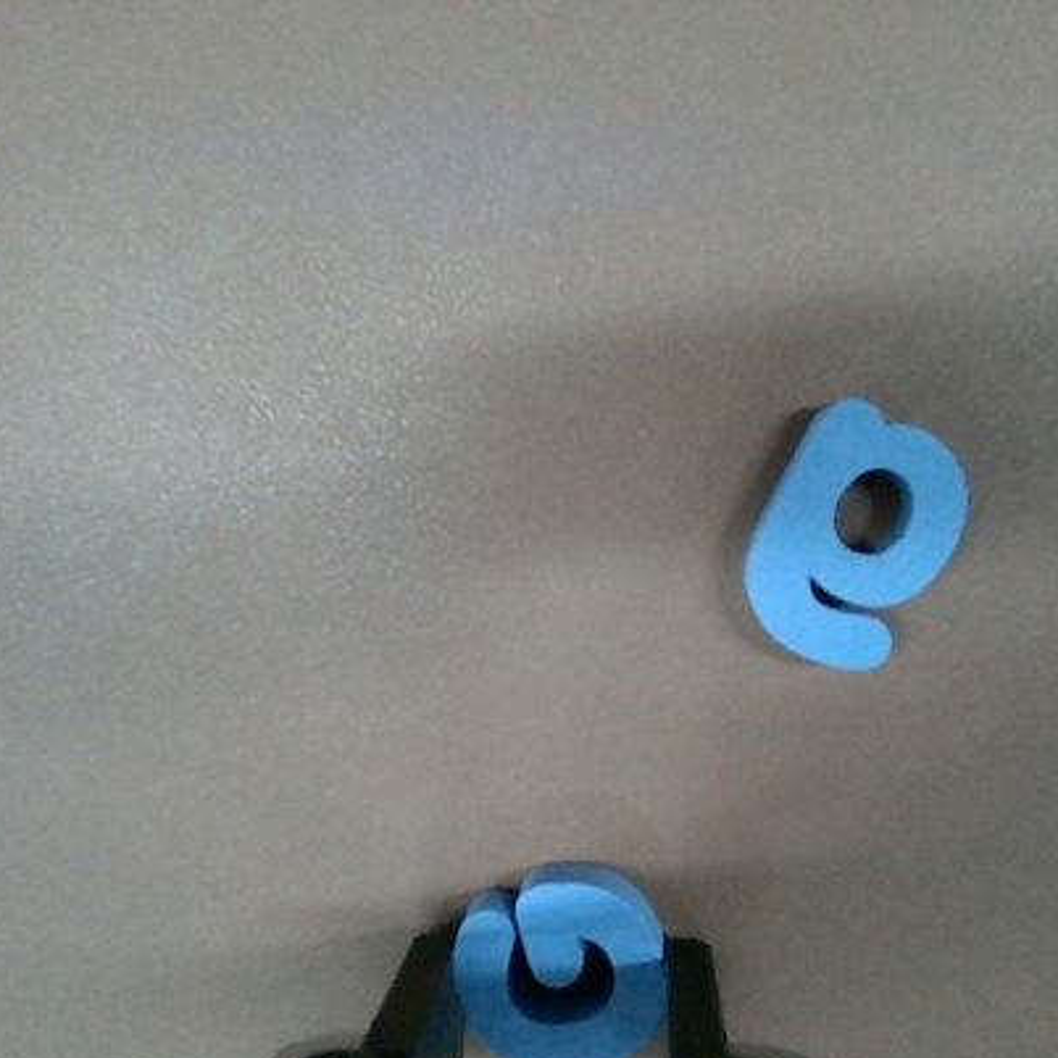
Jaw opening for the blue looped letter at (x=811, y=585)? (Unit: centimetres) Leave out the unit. 2.4
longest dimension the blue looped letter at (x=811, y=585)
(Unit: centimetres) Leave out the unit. 3.3
